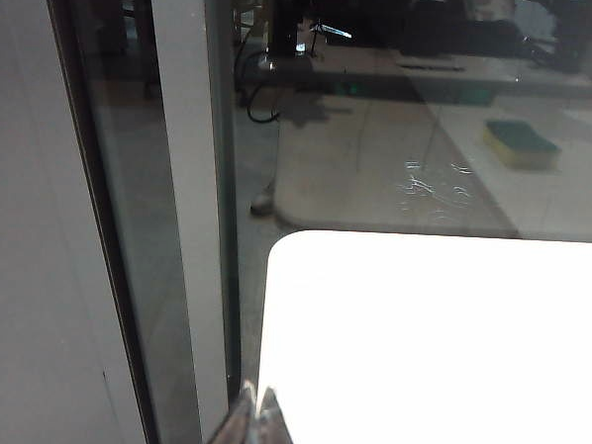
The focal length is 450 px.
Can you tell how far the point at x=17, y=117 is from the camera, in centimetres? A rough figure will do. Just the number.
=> 36
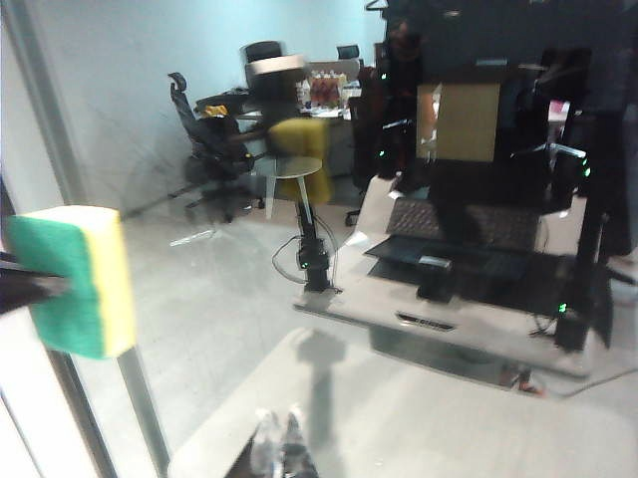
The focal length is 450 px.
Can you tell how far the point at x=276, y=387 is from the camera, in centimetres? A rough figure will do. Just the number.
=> 95
